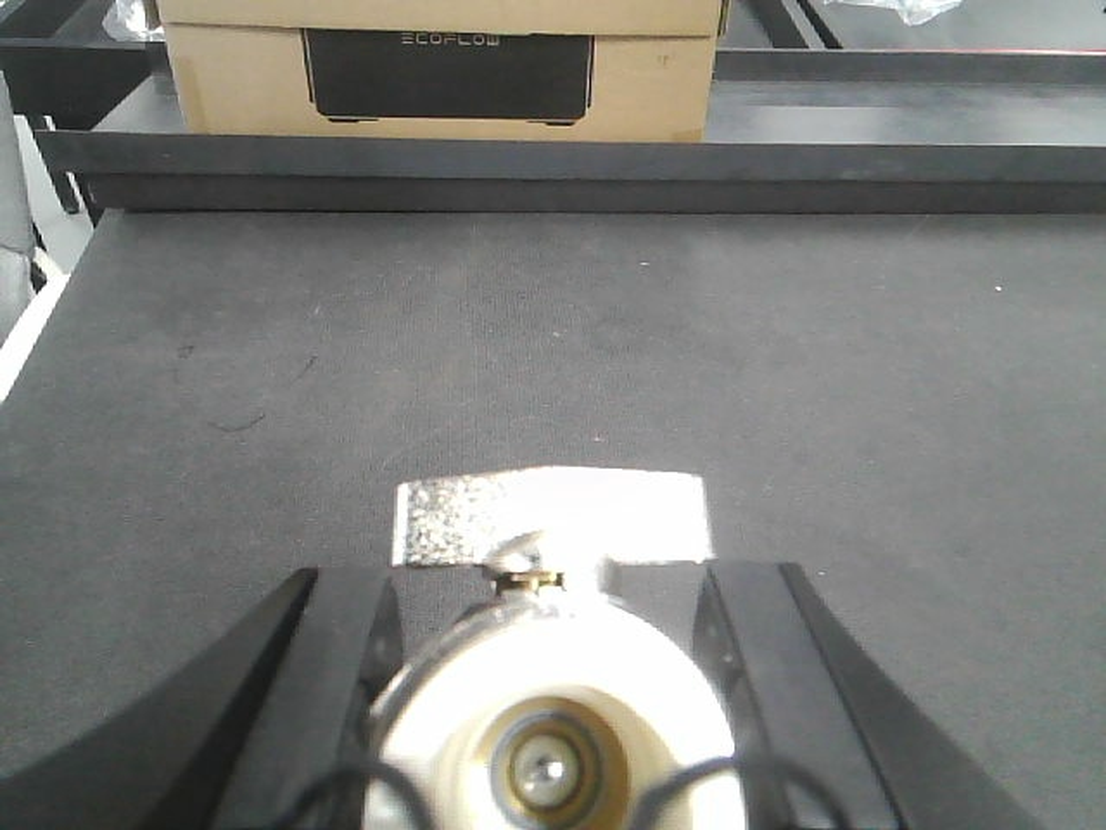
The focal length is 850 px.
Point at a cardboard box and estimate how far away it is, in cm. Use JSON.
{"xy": [434, 71], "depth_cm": 75.7}
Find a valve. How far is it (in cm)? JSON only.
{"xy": [550, 728], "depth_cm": 9.9}
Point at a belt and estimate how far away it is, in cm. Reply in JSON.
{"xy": [553, 346], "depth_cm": 69.7}
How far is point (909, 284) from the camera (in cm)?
77.7
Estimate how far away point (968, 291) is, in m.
0.771
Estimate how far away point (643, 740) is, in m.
0.095
